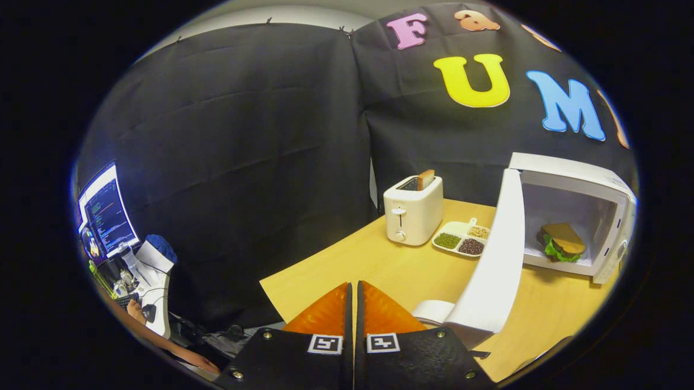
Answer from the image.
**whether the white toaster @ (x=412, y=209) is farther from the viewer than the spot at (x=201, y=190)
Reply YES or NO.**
NO

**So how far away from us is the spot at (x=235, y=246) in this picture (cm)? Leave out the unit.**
68.9

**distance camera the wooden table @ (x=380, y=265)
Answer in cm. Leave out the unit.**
42.6

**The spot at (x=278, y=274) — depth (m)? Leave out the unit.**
0.446

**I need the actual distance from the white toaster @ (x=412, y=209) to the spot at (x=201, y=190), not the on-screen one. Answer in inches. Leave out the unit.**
28.8

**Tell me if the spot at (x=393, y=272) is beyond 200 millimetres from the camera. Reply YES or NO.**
YES

